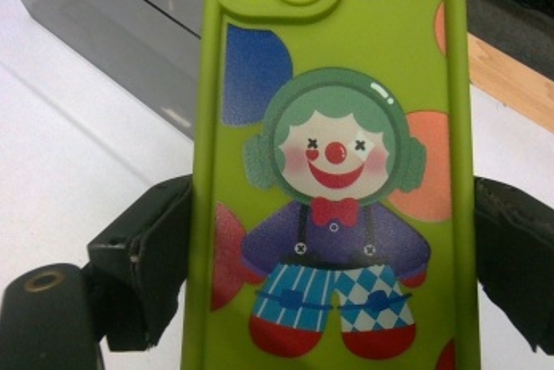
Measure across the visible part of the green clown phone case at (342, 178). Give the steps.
Real span ≈ 6.6 cm
Endpoints: (195, 178), (472, 178)
Apparent span = 472 - 195 = 277 px
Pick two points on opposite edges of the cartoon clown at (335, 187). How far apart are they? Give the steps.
Real span ≈ 5.9 cm
Endpoints: (333, 315), (338, 68)
Apparent span = sqrt((338 - 333)^2 + (315 - 68)^2) = 247 px
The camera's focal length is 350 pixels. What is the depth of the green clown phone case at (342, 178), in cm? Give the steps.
Distance = focal length * real span / apparent span = 350 * 6.6 / 277 = 8.3 cm
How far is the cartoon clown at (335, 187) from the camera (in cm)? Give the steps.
Distance = focal length * real span / apparent span = 350 * 5.9 / 247 = 8.4 cm
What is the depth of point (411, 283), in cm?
7.9
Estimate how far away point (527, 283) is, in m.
0.07
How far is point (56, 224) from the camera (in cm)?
19.3
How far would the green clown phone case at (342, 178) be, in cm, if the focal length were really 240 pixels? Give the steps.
Distance = focal length * real span / apparent span = 240 * 6.6 / 277 = 5.7 cm
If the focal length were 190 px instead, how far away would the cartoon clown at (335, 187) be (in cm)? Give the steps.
Distance = focal length * real span / apparent span = 190 * 5.9 / 247 = 4.5 cm
